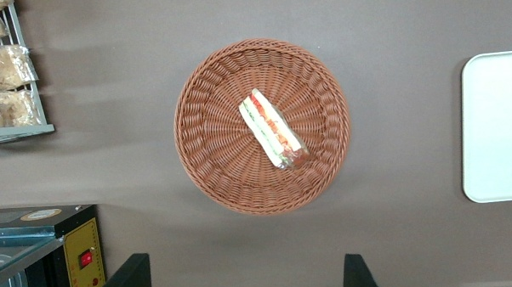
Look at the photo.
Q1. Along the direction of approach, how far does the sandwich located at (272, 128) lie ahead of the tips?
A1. 357 mm

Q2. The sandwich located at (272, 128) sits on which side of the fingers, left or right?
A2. Right

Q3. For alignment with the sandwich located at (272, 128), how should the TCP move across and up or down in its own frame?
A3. 11 mm right, then 33 mm up

